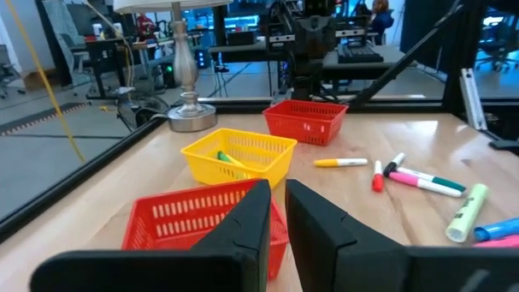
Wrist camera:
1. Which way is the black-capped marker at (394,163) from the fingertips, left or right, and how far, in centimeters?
22.6 cm right
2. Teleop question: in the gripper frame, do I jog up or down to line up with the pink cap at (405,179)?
down
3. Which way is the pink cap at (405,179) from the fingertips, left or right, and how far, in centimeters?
22.4 cm right
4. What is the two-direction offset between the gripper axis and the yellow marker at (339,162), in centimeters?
14.5 cm right, 13.9 cm down
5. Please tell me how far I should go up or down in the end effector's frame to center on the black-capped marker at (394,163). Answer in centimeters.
13.1 cm down
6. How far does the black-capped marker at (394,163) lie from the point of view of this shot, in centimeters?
44.5 cm
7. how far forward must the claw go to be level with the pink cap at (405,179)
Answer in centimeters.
27.0 cm
